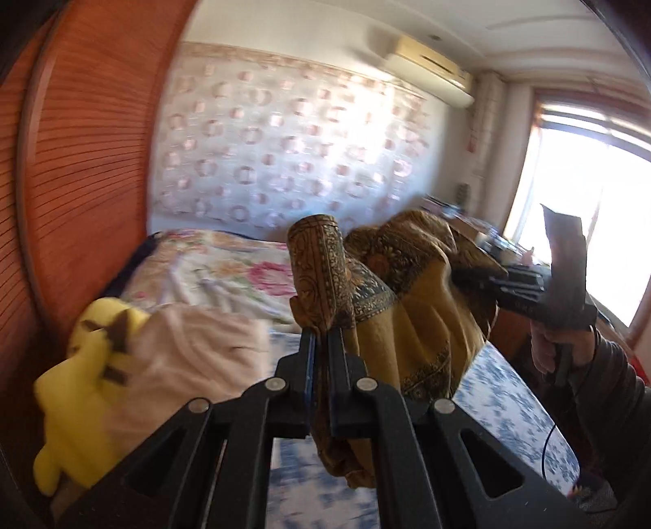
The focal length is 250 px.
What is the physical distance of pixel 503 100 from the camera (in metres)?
1.416

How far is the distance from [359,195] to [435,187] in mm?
827

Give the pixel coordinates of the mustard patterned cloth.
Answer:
[411, 326]

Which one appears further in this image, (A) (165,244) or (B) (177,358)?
(A) (165,244)

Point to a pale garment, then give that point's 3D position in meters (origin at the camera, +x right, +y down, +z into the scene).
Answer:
(195, 358), at (-0.154, 0.107, 0.263)

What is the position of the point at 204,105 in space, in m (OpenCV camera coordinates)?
(-0.904, -1.262, 1.442)

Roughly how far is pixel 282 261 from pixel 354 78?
1613mm

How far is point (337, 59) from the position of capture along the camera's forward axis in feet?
4.848

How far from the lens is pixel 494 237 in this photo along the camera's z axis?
168.9 cm

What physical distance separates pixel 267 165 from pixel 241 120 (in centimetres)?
43.2

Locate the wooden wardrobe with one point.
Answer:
[94, 163]

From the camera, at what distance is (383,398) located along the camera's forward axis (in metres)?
0.068

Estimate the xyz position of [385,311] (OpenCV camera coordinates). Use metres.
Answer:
(0.038, 0.026, 0.150)

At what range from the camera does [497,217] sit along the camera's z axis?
1.745m

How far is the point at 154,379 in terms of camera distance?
0.723ft

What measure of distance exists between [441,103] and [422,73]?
0.467m

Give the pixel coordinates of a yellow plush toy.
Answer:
[77,387]

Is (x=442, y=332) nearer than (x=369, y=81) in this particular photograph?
Yes

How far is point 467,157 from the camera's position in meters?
1.972

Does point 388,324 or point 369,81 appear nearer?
point 388,324

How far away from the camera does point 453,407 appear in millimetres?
61
